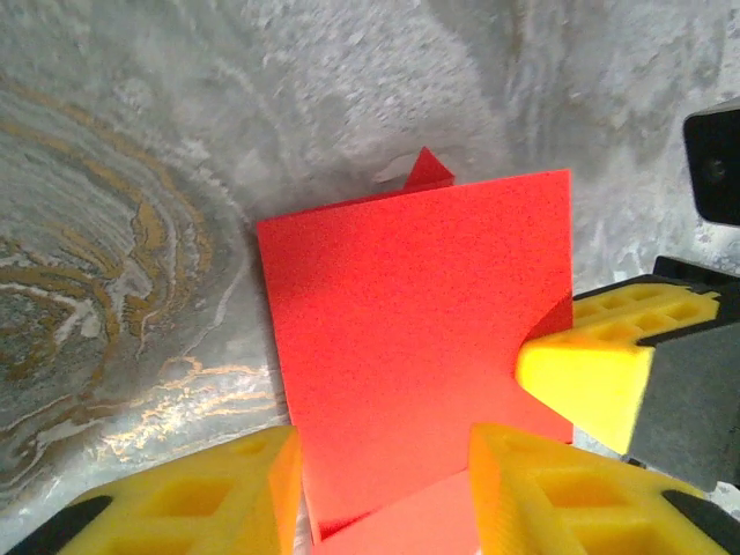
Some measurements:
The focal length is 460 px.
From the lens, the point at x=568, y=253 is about 5.8 inches away.
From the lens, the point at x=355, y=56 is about 5.0 inches away.
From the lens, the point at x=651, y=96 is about 12.1 inches away.
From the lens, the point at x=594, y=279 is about 11.5 inches away.
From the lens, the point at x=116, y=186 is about 3.6 inches away.
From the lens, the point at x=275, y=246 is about 4.5 inches away.
